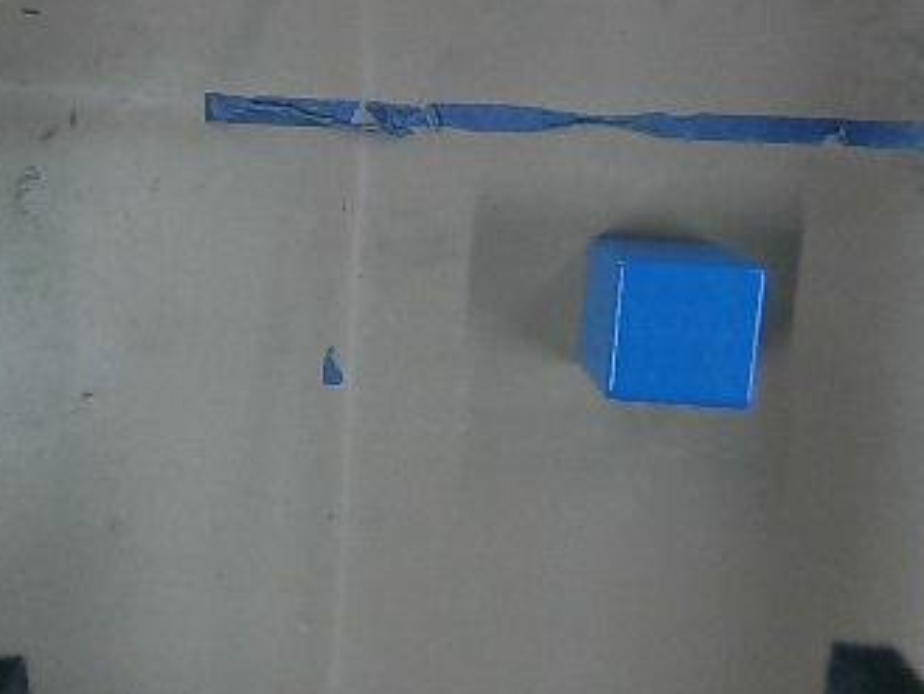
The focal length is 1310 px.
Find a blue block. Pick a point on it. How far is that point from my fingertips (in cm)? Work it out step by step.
Where the fingertips would meet: at (419, 681), depth ≈ 16.0 cm
Blue block: at (669, 335), depth ≈ 43.4 cm
Forward = object depth − fingertip depth = 43.4 − 16.0 = 27.4 cm
Right of the fingertips ≈ 10.3 cm
Down from the fingertips ≈ -1.6 cm
Straight-line distance = √(forward² + right² + down²) = √(27.4² + 10.3² + (-1.6)²) = 29.3 cm
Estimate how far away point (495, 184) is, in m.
0.480
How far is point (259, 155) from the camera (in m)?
0.480
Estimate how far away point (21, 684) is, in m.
0.144
